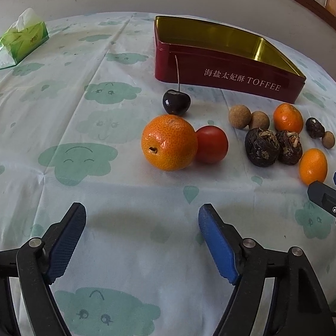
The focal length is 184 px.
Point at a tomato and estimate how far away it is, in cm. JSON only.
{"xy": [211, 144], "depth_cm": 13.4}
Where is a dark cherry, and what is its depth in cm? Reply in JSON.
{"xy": [176, 101], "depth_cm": 16.6}
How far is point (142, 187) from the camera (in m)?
0.14
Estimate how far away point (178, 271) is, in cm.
10.0
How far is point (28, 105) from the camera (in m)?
0.19
